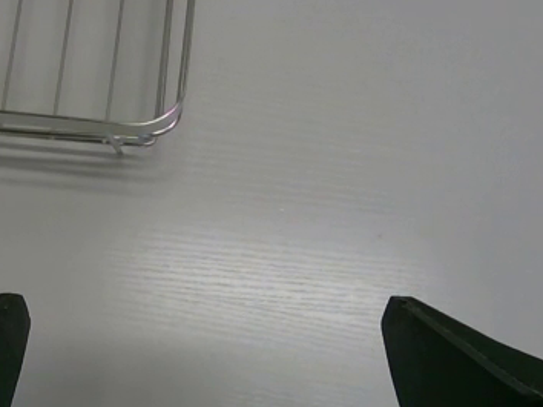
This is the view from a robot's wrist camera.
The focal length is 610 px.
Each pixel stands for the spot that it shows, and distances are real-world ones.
Estimate the distance that separates pixel 200,175 and pixel 129,43. Tell me briefly. -> Approximately 9.5 cm.
The dish rack at 155,128 — depth? Answer in a sentence. -> I'd estimate 32.9 cm.
Estimate the distance that separates the dish rack at 155,128 and pixel 232,355. Tell me briefly. -> Best guess: 13.7 cm.
What depth does the camera see pixel 428,298 at? Tell me briefly. -> Approximately 37.6 cm.
What's the range from the camera to pixel 200,175? Answer in a sentence. -> The depth is 36.6 cm.
